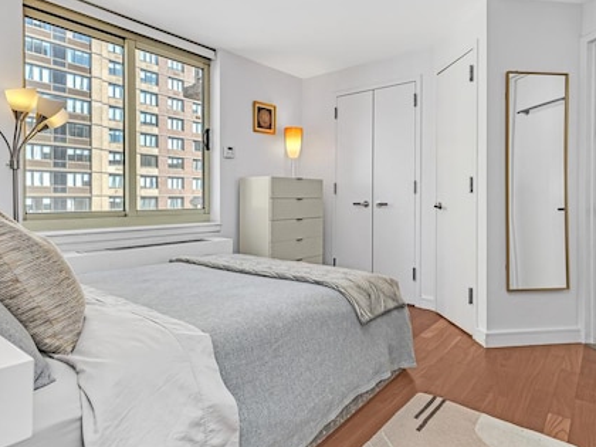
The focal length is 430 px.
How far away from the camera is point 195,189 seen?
379 centimetres

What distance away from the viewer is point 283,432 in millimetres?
1511

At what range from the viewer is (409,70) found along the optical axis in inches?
150

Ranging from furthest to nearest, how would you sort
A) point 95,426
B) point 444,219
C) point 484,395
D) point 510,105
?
point 444,219 → point 510,105 → point 484,395 → point 95,426

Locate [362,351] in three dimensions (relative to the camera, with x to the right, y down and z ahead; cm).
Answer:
(30, 59, 200)

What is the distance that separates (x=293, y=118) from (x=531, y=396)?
3374mm

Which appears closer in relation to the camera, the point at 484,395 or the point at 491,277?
the point at 484,395

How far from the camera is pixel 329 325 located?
5.98 feet

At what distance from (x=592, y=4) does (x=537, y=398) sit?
8.05 feet

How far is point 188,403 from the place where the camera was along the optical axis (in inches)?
46.6

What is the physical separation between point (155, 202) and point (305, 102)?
204 centimetres

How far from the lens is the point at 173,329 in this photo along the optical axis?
4.41 ft

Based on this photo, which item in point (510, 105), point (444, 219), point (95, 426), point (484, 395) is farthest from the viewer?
point (444, 219)

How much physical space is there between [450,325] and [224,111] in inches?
104

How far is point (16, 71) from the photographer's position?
2536 mm

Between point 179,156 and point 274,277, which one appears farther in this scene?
point 179,156

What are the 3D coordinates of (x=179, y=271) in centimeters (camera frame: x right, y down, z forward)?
(-66, 27, 244)

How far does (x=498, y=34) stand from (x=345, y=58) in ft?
5.12

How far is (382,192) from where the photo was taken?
408 centimetres

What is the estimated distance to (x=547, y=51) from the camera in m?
2.74

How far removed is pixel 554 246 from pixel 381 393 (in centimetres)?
162

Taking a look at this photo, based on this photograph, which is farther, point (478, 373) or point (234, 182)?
point (234, 182)

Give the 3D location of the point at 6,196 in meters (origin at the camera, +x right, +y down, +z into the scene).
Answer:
(-1.70, -0.16, 2.55)
